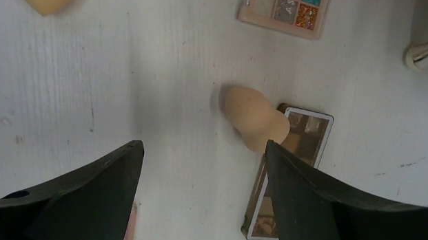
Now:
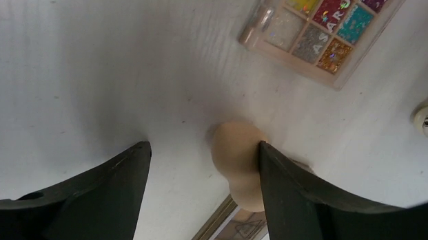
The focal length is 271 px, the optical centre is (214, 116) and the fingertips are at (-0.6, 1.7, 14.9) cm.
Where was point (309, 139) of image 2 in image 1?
[316, 90]
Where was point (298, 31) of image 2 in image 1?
[273, 4]
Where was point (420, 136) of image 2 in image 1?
[417, 72]
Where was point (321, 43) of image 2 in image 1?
[290, 6]
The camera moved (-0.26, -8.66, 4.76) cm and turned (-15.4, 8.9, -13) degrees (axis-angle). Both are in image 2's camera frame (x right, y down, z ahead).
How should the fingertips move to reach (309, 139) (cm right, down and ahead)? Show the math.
Same point in image 1: (316, 90)
Lens distortion: small
Corrected for the turn = (316, 90) rotated by (15.4, -8.9, 13) degrees = (286, 36)
Disparity in y = 36 - 139 = -103 px
Pixels from centre = 36 - 116 = -80 px
Depth = (focal length * move down - pixels from centre * move ahead) / disparity = (271 * (-8.66) - (-80) * 4.76) / (-103) = (-2346.86 - (-380.8)) / (-103) = -1966.06 / (-103) = 19.1 cm
Right of the camera = (x - centre x) * depth / focal length = (309 - 214) * 19.1 / 271 = 6.7 cm
Down from the camera = (y - centre y) * depth / focal length = (139 - 116) * 19.1 / 271 = 1.6 cm
Offset = (right, down, depth) - fingertips = (6.7, 1.6, 19.1) - (-0.6, 1.7, 14.9) = (7.3, -0.1, 4.2) cm
Is that point where the fingertips would close? no
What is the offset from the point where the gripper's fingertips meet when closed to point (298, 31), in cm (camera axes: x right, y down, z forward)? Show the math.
Same point in image 1: (273, 4)
Lens distortion: small
Corrected for the turn = (273, 4) rotated by (15.4, -8.9, 13) degrees = (271, -74)
Disparity in y = -74 - 31 = -105 px
Pixels from centre = -74 - 116 = -190 px
Depth = (focal length * move down - pixels from centre * move ahead) / disparity = (271 * (-8.66) - (-190) * 4.76) / (-105) = (-2346.86 - (-904.4)) / (-105) = -1442.46 / (-105) = 13.7 cm
Right of the camera = (x - centre x) * depth / focal length = (298 - 214) * 13.7 / 271 = 4.2 cm
Down from the camera = (y - centre y) * depth / focal length = (31 - 116) * 13.7 / 271 = -4.3 cm
Offset = (right, down, depth) - fingertips = (4.2, -4.3, 13.7) - (-0.6, 1.7, 14.9) = (4.8, -6.0, -1.2) cm
Is that point where the fingertips would close? no
